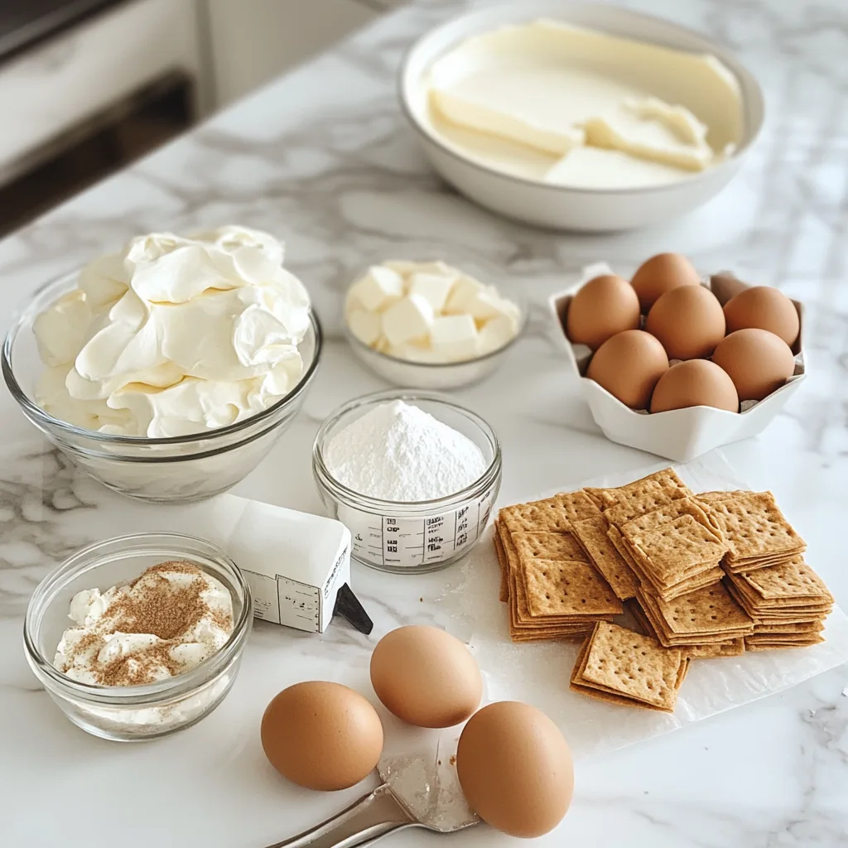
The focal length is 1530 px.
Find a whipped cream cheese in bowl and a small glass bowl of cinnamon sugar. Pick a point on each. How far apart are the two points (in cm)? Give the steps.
Whipped cream cheese in bowl: pixel (139, 633), depth ≈ 64.6 cm
Small glass bowl of cinnamon sugar: pixel (146, 697), depth ≈ 61.7 cm
Gap in the image plane ≈ 2.3 cm
Depth gap = 64.6 - 61.7 = 2.9 cm
Distance = sqrt(gap in the image plane^2 + depth gap^2) = sqrt(2.3^2 + 2.9^2) = 3.7 cm
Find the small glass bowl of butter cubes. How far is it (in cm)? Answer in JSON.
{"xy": [429, 324], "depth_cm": 81.4}
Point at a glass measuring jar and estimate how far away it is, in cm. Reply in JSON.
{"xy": [411, 520], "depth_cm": 69.9}
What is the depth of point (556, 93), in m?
1.00
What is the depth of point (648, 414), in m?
0.77
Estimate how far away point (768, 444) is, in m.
0.80
